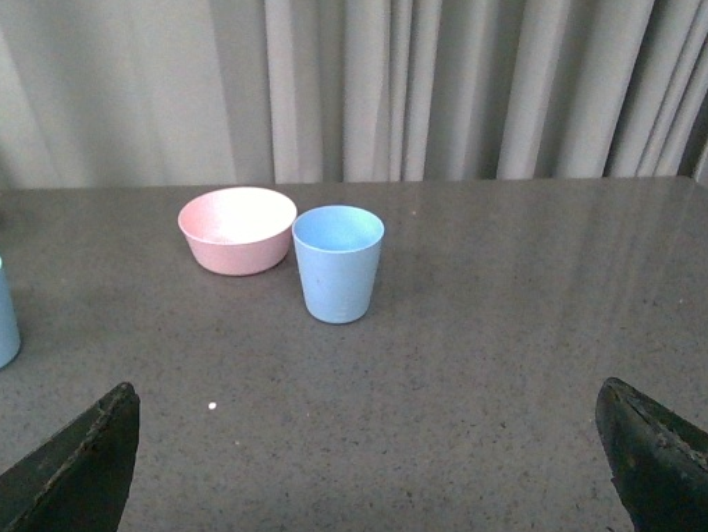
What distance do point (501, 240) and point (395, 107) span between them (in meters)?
0.207

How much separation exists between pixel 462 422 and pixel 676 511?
326mm

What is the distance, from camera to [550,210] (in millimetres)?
680

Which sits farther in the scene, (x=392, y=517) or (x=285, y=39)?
(x=285, y=39)

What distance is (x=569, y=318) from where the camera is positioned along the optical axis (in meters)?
0.504

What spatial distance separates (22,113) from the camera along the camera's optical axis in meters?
0.647

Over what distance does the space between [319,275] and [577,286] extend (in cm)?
26.2

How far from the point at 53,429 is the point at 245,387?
0.453 feet

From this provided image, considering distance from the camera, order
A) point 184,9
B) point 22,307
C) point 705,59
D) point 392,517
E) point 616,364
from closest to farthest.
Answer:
point 392,517
point 616,364
point 22,307
point 184,9
point 705,59

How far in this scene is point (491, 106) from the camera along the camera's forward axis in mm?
731

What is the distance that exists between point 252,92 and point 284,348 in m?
0.353

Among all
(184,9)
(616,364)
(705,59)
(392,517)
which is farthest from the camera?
(705,59)

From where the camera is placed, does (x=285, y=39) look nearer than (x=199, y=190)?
Yes

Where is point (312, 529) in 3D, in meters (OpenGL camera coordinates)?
(-0.025, -0.157, -0.325)

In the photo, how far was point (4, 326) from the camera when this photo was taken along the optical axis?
415mm

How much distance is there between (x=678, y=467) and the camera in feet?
0.268

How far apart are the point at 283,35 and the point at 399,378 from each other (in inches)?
16.03

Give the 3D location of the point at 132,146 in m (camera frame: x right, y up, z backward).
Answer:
(-0.287, 0.154, -0.702)

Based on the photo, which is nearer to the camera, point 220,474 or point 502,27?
point 220,474

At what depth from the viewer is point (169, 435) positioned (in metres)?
0.377

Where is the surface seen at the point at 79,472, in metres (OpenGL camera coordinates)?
(-0.038, -0.029, -0.075)

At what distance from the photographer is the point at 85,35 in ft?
2.030

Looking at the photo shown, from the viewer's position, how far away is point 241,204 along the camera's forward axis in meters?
0.605
